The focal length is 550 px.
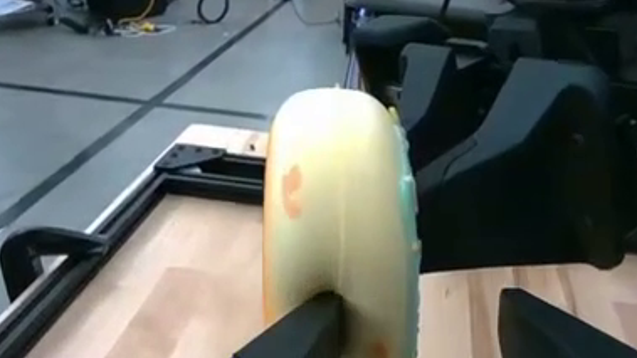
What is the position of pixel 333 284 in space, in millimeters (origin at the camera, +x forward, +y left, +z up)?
(101, -3, -20)

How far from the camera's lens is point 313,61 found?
13.419 ft

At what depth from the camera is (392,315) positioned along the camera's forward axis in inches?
3.92

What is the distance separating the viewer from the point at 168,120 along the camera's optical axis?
10.022ft

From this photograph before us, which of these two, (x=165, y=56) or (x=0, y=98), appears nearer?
(x=0, y=98)

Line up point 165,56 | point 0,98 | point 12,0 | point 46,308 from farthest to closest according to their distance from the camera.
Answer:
point 12,0 → point 165,56 → point 0,98 → point 46,308

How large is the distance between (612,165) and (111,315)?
40.0 centimetres

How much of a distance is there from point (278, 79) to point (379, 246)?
12.010 feet

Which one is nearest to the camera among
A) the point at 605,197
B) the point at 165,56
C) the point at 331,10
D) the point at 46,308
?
the point at 605,197

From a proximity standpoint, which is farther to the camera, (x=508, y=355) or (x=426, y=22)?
(x=426, y=22)

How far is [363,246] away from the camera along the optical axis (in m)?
0.099

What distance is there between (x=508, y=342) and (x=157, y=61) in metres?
4.035

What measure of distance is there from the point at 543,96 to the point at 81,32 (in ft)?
15.349

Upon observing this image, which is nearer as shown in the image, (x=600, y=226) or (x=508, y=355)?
(x=508, y=355)

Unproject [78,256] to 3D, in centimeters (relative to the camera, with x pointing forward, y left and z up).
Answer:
(46.8, 19.7, -6.5)

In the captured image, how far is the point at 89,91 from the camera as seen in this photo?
333.4cm

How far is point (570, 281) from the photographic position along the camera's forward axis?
48.6cm

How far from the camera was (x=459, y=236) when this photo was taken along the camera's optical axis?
0.455 ft

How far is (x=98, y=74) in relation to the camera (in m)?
3.593

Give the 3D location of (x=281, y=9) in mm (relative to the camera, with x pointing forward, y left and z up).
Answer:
(5320, 331, 1600)

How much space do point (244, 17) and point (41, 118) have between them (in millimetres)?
2386

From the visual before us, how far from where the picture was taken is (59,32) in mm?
4273

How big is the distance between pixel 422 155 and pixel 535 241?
4.4 cm
